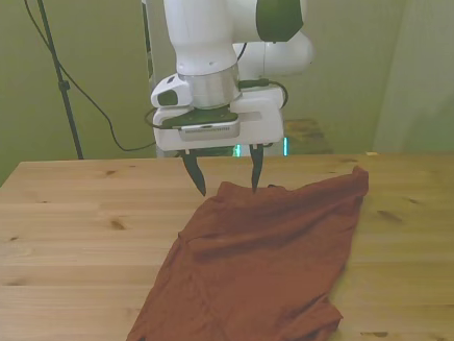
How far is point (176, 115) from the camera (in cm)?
61.8
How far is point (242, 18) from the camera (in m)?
0.569
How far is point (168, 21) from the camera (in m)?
0.533
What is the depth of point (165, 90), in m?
0.587
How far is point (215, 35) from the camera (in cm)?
52.4
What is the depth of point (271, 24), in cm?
56.1
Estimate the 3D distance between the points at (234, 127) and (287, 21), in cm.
16.2
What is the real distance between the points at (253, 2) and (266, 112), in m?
0.147
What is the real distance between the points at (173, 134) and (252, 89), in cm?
13.9
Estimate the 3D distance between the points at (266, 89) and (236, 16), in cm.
10.7
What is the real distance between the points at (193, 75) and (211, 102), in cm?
4.5
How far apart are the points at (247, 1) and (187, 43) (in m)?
0.107
